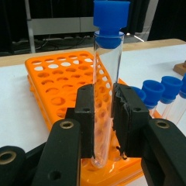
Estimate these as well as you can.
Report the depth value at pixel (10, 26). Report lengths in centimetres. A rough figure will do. Estimated at 189 cm.
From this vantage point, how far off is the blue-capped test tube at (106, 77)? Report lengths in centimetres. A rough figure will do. I'd estimate 8 cm.
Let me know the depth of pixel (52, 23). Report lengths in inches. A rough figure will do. That's 64 in.
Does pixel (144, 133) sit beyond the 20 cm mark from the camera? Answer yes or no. no
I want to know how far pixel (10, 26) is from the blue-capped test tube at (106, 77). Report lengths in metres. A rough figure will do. approx 2.18 m
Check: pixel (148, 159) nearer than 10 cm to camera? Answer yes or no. yes
